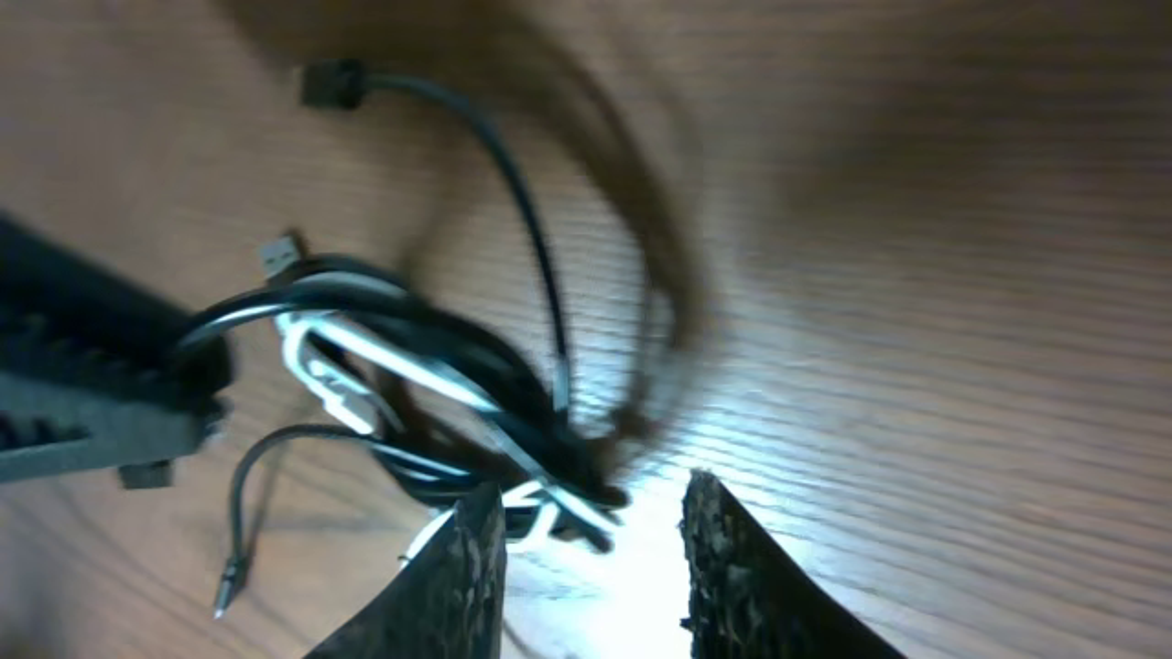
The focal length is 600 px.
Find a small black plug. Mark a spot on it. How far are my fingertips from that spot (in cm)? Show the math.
Where the fingertips would meet: at (579, 545), depth ~ 9.5 cm
Small black plug: at (332, 79), depth ~ 19.6 cm
Forward = object depth - fingertip depth = 19.6 - 9.5 = 10.1 cm
Right of the fingertips ~ -8.2 cm
Down from the fingertips ~ -11.7 cm
Straight-line distance = sqrt(forward**2 + right**2 + down**2) = sqrt(10.1**2 + (-8.2)**2 + (-11.7)**2) = 17.5 cm
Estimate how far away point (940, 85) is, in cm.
13.8
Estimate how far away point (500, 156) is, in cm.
17.8
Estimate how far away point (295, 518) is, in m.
0.24
